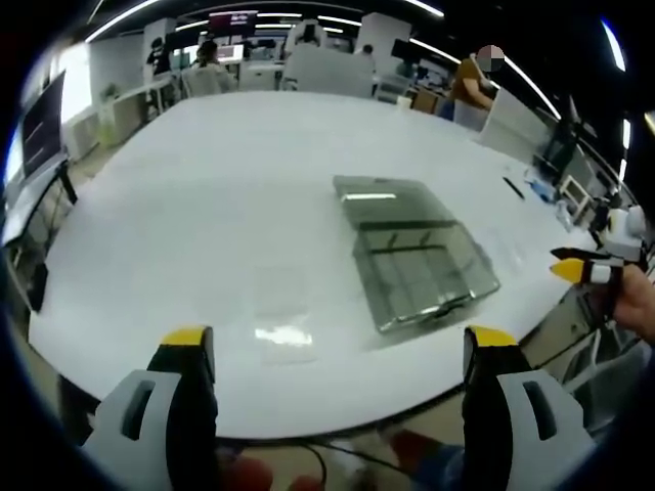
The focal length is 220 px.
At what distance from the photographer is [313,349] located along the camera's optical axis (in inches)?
7.22

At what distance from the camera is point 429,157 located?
1.803ft

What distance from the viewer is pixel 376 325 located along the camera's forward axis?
0.687ft

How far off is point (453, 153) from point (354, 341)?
0.704 m

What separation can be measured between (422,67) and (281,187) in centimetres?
470.8

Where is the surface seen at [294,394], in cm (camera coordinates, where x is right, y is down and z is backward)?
(-3.7, 13.6, -15.1)

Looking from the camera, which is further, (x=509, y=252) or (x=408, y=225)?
(x=509, y=252)

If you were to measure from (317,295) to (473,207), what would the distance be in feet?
1.295

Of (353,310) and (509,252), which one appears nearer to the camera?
(353,310)

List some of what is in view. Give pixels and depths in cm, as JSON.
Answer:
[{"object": "white bench", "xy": [205, 184], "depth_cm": 31.6}]

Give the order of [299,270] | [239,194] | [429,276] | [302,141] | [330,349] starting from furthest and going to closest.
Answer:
1. [302,141]
2. [239,194]
3. [429,276]
4. [299,270]
5. [330,349]

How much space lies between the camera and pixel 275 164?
384mm

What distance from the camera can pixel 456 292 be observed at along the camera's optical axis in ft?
0.830

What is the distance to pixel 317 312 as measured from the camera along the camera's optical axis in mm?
210

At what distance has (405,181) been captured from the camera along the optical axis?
0.364m

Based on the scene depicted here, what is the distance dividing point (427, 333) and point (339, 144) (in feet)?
1.438

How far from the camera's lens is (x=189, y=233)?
0.801ft

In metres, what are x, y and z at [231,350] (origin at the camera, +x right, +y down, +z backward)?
(-0.098, 0.105, -0.166)
